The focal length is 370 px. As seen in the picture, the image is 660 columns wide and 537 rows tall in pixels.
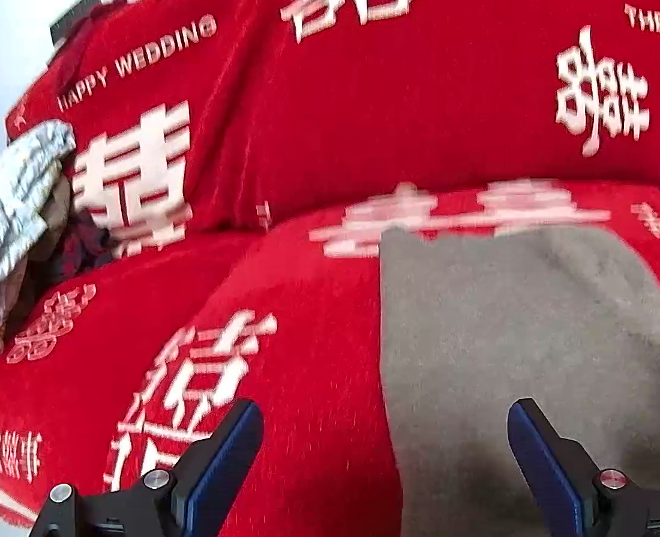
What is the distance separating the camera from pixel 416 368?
200 mm

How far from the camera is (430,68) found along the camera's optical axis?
0.474 meters

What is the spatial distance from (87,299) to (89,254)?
0.538ft

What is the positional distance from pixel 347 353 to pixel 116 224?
0.651 metres

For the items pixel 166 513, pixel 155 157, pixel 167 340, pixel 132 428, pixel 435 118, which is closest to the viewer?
pixel 166 513

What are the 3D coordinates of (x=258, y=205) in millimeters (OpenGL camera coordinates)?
(-128, 112, -645)

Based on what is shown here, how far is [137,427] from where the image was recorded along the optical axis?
0.288 m

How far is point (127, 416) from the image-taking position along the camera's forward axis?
1.022ft

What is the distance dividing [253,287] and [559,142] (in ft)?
1.584

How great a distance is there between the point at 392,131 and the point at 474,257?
0.314 metres

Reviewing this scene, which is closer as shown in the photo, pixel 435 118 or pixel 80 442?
pixel 80 442

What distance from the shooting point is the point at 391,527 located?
0.563 feet

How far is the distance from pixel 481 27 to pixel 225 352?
55.2 centimetres

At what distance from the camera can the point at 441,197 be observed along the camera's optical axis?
0.529m

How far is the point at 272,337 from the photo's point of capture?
32.1cm

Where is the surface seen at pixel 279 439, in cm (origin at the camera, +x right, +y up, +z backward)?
(-3.7, -11.6, -23.4)

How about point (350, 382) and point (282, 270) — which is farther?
point (282, 270)

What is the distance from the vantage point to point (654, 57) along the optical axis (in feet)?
1.224

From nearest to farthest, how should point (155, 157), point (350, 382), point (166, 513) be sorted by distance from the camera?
point (166, 513), point (350, 382), point (155, 157)

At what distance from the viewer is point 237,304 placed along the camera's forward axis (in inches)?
15.38

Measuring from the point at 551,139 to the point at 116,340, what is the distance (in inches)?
26.52

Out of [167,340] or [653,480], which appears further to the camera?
[167,340]

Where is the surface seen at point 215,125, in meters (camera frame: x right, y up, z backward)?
(-0.203, 0.248, -0.591)
